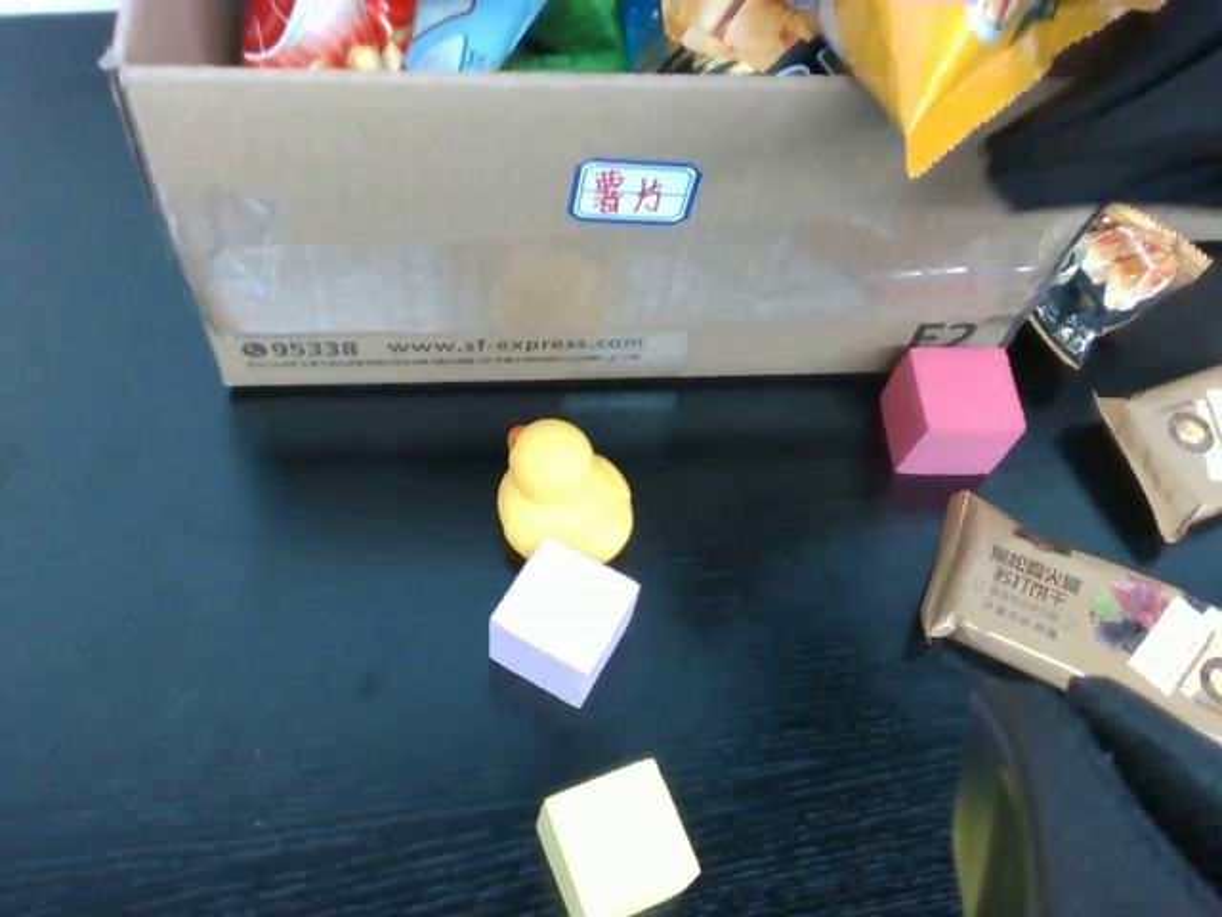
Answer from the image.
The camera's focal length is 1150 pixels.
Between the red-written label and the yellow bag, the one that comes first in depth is the yellow bag.
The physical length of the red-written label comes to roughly 0.040 m.
